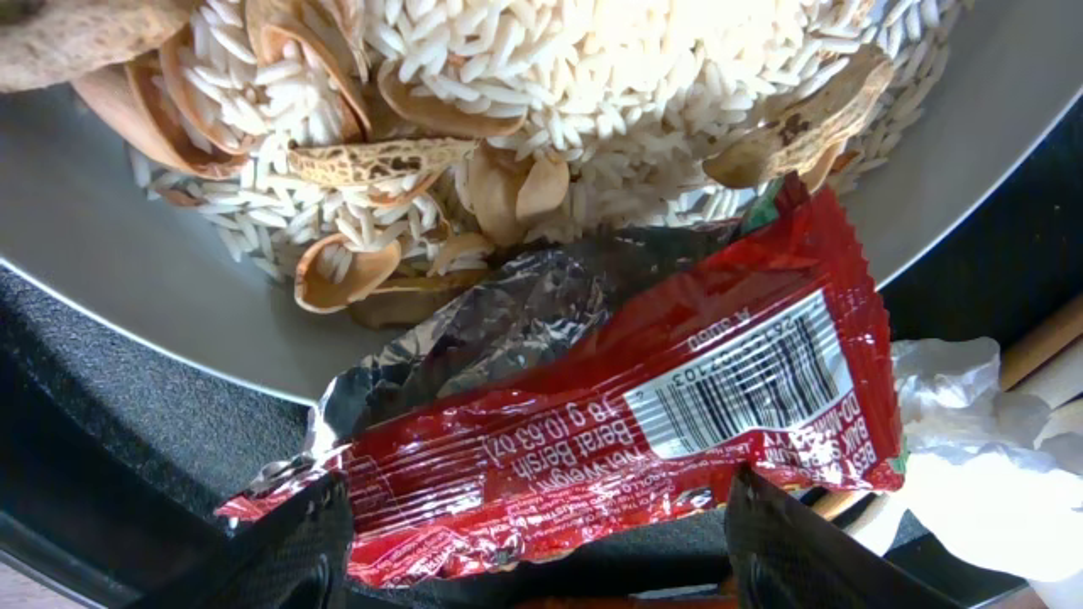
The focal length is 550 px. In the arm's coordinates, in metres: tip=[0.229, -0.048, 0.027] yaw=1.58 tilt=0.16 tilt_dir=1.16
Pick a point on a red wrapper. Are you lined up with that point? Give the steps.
Red wrapper: pixel (731, 373)
Going straight down, the gripper lands at: (537, 500)
Offset right in the image ~ 0.026 m
Offset up in the image ~ 0.032 m
Image right, in the arm's axes = (cos(yaw), sin(yaw)) = (cos(1.58), sin(1.58)) = (-0.009, 1.000)
Image up, in the arm's axes = (-sin(yaw), cos(yaw)) = (-1.000, -0.009)
Move = offset right * image right + offset up * image up = 0.026 * (-0.009, 1.000) + 0.032 * (-1.000, -0.009) = (-0.032, 0.026) m
Goal = tip + move = (0.229, -0.048) + (-0.032, 0.026) = (0.197, -0.022) m
Length of the move = sqrt((-0.032)**2 + 0.026**2) = 0.041 m
Lined up (within 0.02 m)? 0.041 >= 0.02, so no
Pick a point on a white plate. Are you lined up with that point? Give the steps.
White plate: pixel (129, 259)
Going straight down, the gripper lands at: (537, 500)
Offset right in the image ~ -0.062 m
Offset up in the image ~ 0.041 m
Image right, in the arm's axes = (cos(yaw), sin(yaw)) = (cos(1.58), sin(1.58)) = (-0.009, 1.000)
Image up, in the arm's axes = (-sin(yaw), cos(yaw)) = (-1.000, -0.009)
Move = offset right * image right + offset up * image up = -0.062 * (-0.009, 1.000) + 0.041 * (-1.000, -0.009) = (-0.040, -0.062) m
Goal = tip + move = (0.229, -0.048) + (-0.040, -0.062) = (0.189, -0.110) m
Length of the move = sqrt((-0.040)**2 + (-0.062)**2) = 0.074 m
Lined up (within 0.02 m)? 0.074 >= 0.02, so no
